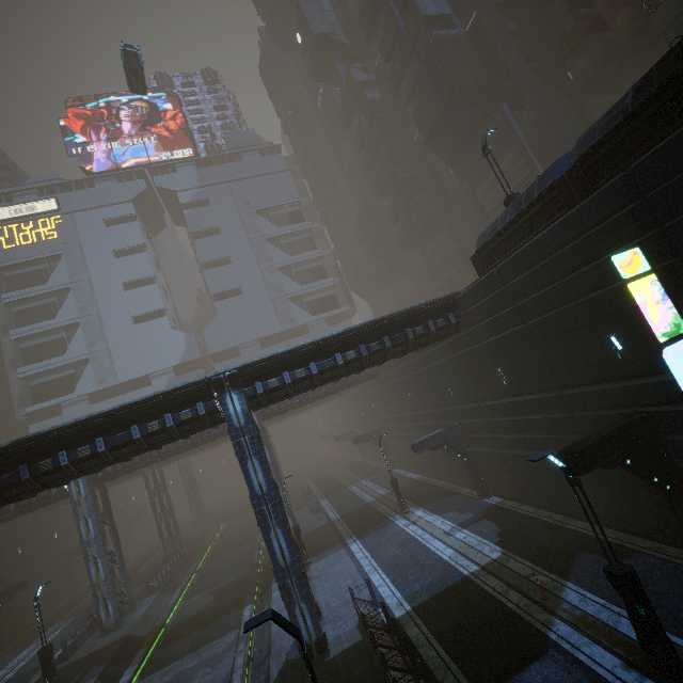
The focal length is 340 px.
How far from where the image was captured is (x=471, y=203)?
117 ft

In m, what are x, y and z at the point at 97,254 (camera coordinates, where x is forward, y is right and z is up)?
(55.47, -39.61, 14.13)

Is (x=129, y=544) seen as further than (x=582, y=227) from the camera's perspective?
Yes

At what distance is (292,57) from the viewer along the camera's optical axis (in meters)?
65.1

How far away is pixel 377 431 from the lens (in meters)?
39.4

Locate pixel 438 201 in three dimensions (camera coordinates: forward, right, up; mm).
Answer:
(39594, 11198, 16271)

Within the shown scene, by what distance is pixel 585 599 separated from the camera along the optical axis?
11.2 metres

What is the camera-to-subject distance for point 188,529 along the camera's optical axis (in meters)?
52.9

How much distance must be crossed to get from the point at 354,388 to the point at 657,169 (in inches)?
1493

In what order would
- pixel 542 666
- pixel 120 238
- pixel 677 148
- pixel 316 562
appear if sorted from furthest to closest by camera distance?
pixel 120 238
pixel 316 562
pixel 542 666
pixel 677 148

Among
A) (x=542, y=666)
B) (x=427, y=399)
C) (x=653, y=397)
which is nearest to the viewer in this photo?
(x=542, y=666)

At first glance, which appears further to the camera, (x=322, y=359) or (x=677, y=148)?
(x=322, y=359)

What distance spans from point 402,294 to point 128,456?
47.1m

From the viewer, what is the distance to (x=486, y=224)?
34312 mm

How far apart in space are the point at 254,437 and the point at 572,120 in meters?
31.8

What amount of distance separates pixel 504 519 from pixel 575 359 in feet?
33.5

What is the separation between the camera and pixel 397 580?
54.7 ft

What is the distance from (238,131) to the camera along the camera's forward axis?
69.9 m

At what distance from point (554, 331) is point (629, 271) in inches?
176

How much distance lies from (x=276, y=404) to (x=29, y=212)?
57261mm

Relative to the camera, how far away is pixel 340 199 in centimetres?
6631

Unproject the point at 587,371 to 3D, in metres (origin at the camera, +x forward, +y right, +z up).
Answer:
(13.01, 9.37, -1.16)

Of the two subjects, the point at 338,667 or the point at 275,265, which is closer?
the point at 338,667
